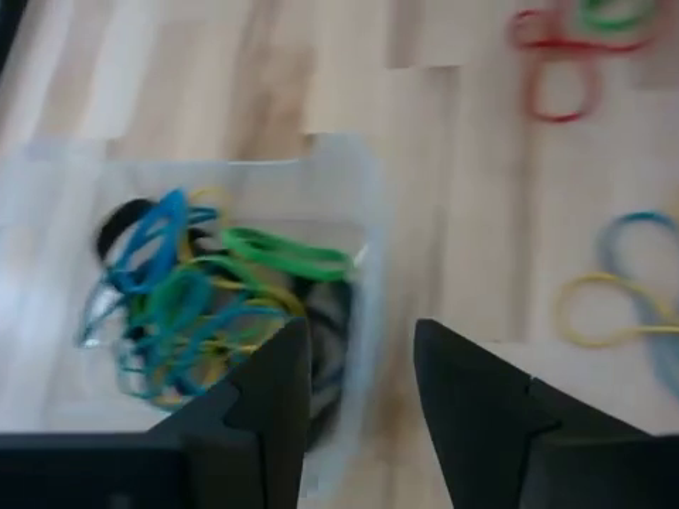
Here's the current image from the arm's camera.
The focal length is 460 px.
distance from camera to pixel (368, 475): 0.22 metres
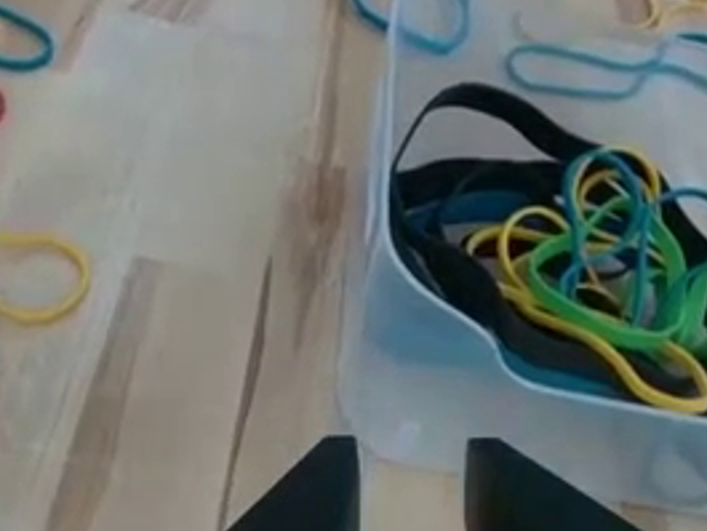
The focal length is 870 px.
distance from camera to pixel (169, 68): 0.35 metres
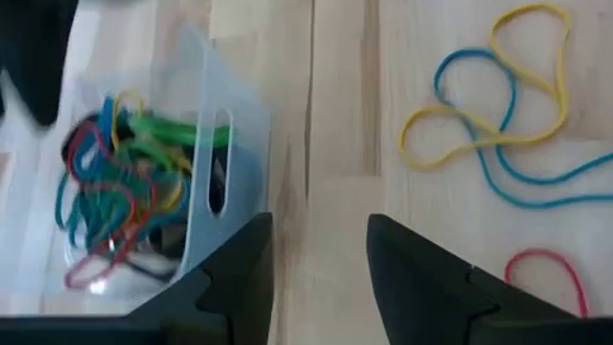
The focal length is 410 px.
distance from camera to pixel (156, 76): 0.32 metres
